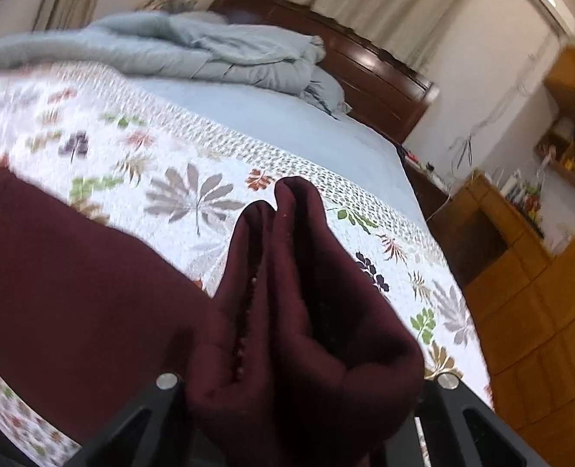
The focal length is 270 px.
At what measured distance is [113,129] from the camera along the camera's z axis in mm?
439

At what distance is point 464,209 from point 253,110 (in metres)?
1.863

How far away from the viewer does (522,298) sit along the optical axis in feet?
3.315

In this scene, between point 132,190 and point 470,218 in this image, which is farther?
point 470,218

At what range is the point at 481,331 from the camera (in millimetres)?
1208

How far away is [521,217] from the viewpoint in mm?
1233

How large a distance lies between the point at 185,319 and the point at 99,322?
0.085 metres

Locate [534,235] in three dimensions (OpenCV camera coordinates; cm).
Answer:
(148.3, -1.0, 108.5)

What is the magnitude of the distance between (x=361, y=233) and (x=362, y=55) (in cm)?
162.9

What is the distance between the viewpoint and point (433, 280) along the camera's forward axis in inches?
20.76

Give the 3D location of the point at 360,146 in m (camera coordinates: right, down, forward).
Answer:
(0.330, -0.404, 1.141)

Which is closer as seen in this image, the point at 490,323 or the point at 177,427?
the point at 177,427

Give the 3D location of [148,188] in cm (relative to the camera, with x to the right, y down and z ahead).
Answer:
(-21.5, -7.0, 36.6)

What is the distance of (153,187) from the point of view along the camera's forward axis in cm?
37.2

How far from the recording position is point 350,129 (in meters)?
1.312

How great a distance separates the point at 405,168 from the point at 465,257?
0.932 m

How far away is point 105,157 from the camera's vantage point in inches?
14.72

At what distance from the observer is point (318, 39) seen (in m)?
1.310

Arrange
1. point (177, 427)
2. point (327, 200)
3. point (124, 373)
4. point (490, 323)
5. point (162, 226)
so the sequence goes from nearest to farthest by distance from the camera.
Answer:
point (177, 427) < point (124, 373) < point (162, 226) < point (327, 200) < point (490, 323)

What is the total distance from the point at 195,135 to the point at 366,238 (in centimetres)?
44.5

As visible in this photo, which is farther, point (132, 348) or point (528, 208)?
point (528, 208)

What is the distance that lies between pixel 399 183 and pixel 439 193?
0.913 metres

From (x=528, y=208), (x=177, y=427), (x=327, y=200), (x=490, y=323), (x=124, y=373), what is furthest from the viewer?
(x=528, y=208)
